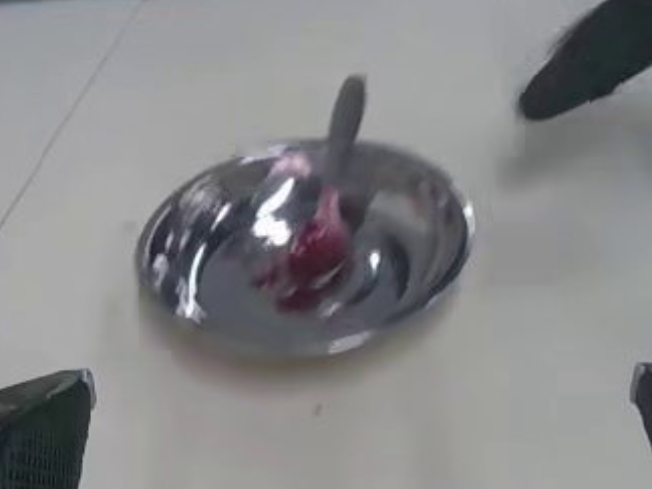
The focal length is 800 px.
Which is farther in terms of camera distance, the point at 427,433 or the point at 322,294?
the point at 322,294

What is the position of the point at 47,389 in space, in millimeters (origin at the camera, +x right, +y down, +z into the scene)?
(-31, 16, 88)

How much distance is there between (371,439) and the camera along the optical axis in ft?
0.906

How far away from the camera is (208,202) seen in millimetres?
366

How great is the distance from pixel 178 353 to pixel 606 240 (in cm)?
18.7

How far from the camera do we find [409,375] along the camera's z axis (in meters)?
0.298

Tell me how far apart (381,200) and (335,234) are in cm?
2.9

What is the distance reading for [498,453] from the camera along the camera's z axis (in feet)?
0.869

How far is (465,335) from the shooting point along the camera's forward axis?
0.310 metres

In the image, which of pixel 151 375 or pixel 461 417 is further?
pixel 151 375

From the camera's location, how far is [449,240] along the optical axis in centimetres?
32.9

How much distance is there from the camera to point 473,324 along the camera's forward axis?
0.313 m

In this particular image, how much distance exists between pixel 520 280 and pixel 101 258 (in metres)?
0.194

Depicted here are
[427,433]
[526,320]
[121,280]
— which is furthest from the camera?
[121,280]

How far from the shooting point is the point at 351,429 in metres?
0.280

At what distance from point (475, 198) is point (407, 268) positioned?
0.064 metres

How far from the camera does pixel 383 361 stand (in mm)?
305

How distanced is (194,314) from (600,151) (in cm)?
21.4

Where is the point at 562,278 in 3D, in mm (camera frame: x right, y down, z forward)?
(96, 14, 327)

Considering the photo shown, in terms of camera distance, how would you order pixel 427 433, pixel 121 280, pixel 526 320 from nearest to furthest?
pixel 427 433
pixel 526 320
pixel 121 280

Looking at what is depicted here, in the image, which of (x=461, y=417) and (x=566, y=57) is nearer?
(x=461, y=417)

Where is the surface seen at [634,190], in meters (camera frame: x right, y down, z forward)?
(0.140, -0.024, 0.369)

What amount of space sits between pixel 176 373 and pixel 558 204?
186 mm
